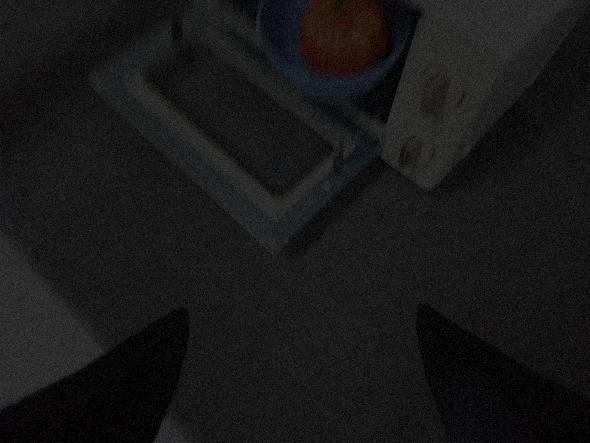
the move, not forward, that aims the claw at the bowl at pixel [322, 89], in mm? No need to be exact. Right: 17 millimeters and up: 47 millimeters
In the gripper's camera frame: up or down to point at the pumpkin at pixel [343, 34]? Up
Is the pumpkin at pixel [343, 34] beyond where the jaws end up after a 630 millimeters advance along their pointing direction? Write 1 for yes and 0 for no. 0
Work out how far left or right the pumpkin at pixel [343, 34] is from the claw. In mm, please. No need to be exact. Right: 35 millimeters
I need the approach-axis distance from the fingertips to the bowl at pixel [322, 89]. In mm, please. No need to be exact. 276 millimeters
